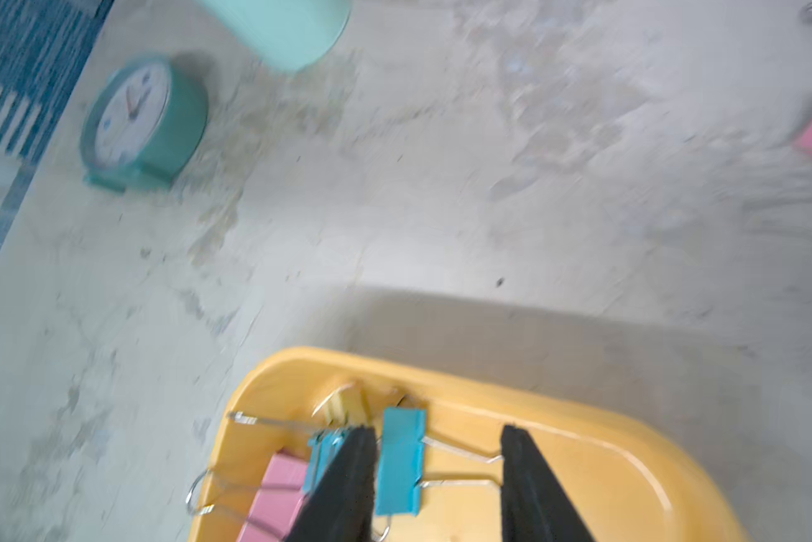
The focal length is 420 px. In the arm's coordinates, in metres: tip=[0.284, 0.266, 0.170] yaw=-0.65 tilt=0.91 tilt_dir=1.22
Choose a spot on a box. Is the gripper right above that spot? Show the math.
Box: pixel (622, 499)
Spot straight below the gripper: (538, 425)
Offset right in the image ≈ 0.039 m
Offset up in the image ≈ -0.031 m
Image right, in the arm's axes = (cos(yaw), sin(yaw)) = (cos(-0.65), sin(-0.65)) = (0.796, -0.605)
Image up, in the arm's axes = (-sin(yaw), cos(yaw)) = (0.605, 0.796)
Move = offset right × image right + offset up × image up = 0.039 × (0.796, -0.605) + (-0.031) × (0.605, 0.796) = (0.012, -0.048) m
Target = tip + move = (0.284, 0.266) + (0.012, -0.048) = (0.296, 0.218) m
Length of the move = √(0.012² + (-0.048)²) = 0.049 m
Lined up (within 0.02 m)? 0.049 ≥ 0.02, so no
